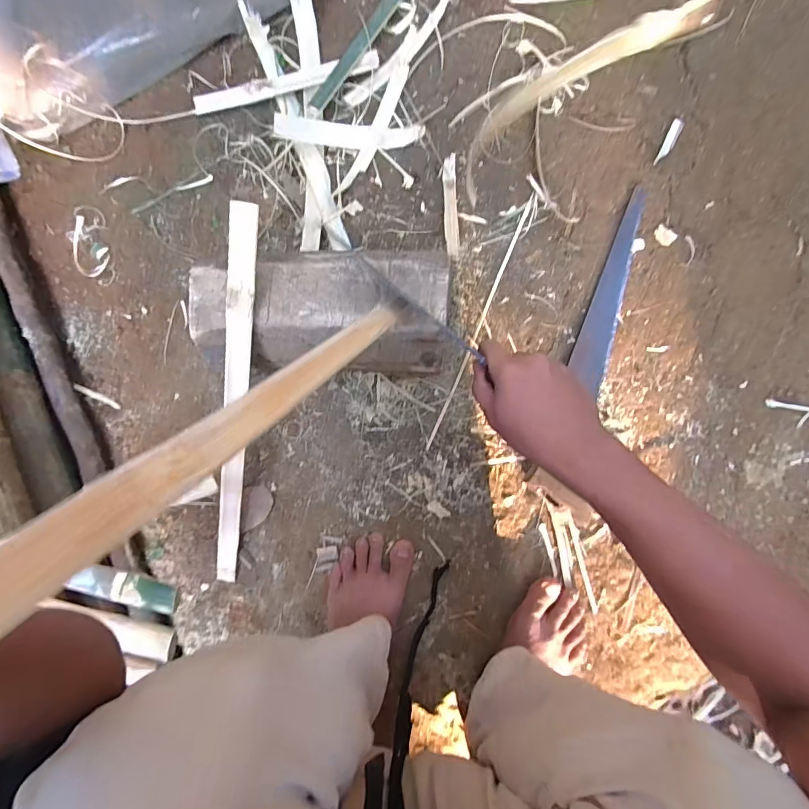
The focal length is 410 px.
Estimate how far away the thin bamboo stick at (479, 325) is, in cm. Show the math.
Endpoints: (535, 195), (425, 449)
Physical size ~ 37.1 cm
Apparent size = sqrt((535 - 425)**2 + (449 - 195)**2) = 277 px
Depth = focal length * physical size / apparent size = 410 * 37.1 / 277 = 54.9 cm
